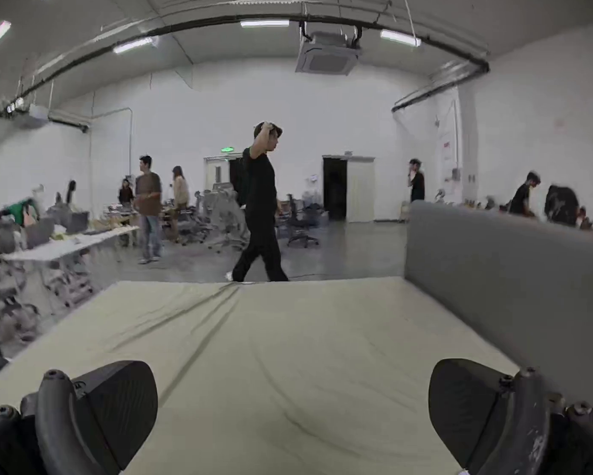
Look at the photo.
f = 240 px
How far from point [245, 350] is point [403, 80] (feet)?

About 28.6 ft

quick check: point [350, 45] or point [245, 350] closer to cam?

Point [245, 350]

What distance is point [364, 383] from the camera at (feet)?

About 2.1 ft

